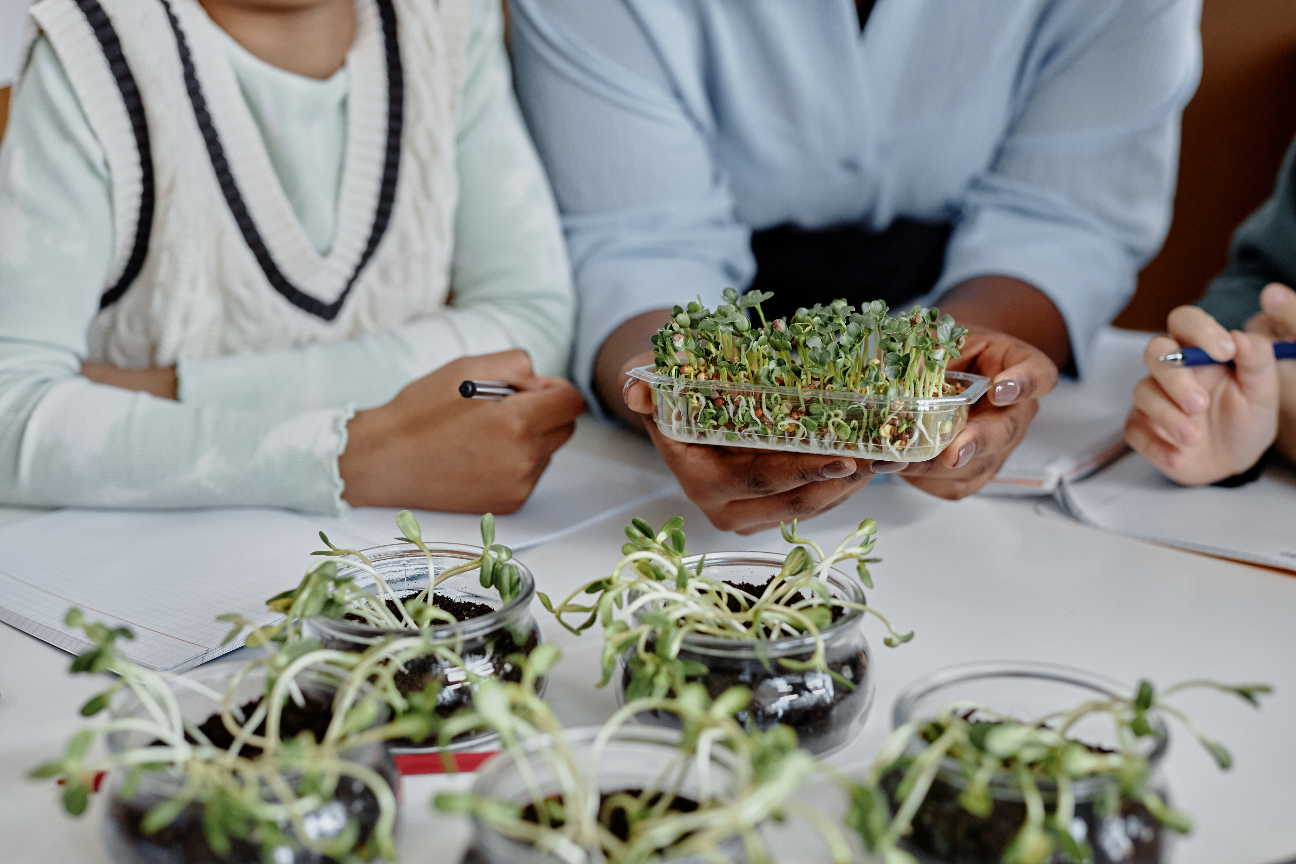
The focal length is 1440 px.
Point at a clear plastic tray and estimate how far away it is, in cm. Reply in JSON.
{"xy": [817, 408], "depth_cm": 56.2}
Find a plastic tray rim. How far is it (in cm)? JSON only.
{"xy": [834, 394], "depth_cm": 56.2}
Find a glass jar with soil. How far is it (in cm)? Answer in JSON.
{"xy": [765, 671], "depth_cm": 44.8}
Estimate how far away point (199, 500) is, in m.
0.694
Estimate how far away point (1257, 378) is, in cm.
70.7
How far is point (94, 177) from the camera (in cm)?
75.0
